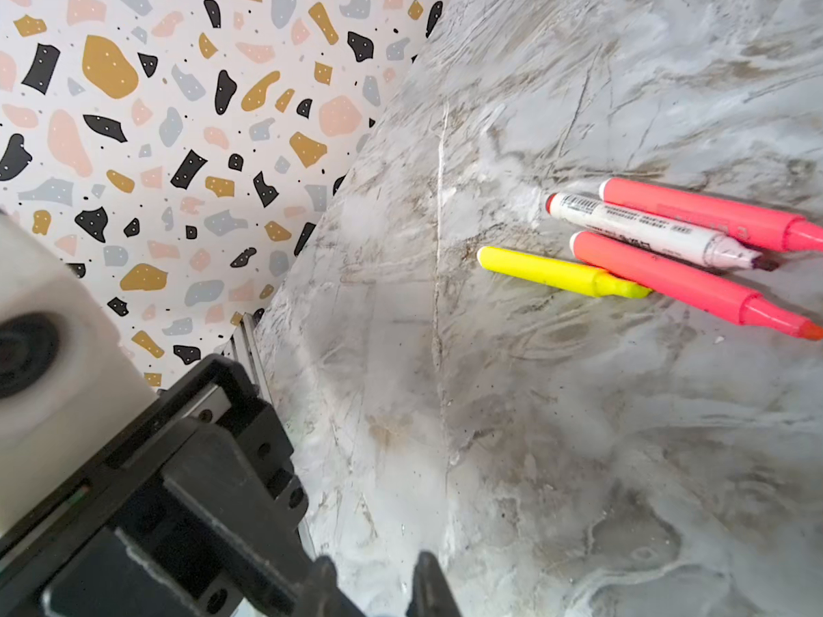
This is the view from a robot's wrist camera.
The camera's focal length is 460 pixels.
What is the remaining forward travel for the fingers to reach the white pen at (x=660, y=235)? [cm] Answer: Roughly 15.5 cm.
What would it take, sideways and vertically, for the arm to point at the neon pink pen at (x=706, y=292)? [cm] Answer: Right 14.7 cm and up 0.6 cm.
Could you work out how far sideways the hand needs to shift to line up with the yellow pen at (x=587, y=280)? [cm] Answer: Right 11.8 cm.
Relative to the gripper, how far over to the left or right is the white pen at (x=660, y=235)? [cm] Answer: Right 14.3 cm.
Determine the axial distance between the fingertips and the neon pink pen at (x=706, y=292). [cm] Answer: Roughly 12.0 cm.
